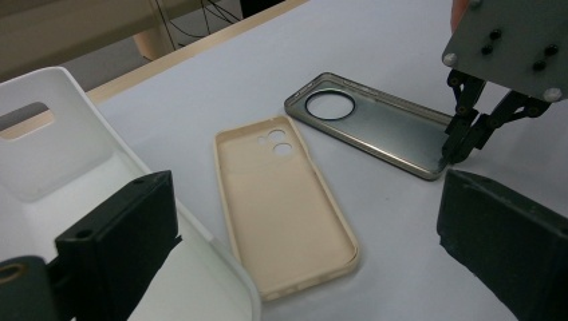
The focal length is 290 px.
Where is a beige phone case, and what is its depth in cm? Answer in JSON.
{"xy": [295, 244], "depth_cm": 20.7}
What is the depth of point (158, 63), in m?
0.491
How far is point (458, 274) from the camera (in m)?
0.181
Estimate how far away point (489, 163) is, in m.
0.240
